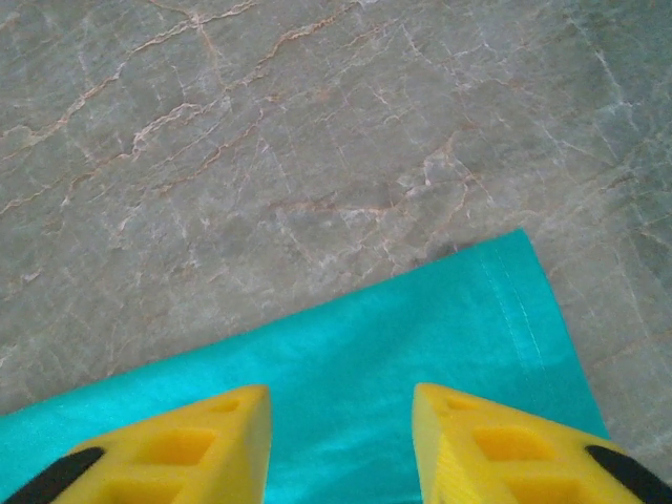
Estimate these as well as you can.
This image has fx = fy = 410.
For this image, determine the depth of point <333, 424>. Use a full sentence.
The range from the camera to point <333, 424> is 0.166 m.
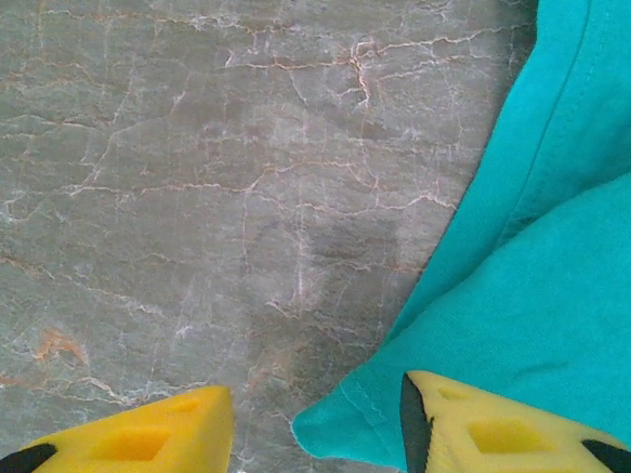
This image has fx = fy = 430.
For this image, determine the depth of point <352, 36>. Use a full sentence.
The range from the camera to point <352, 36> is 0.142 m.
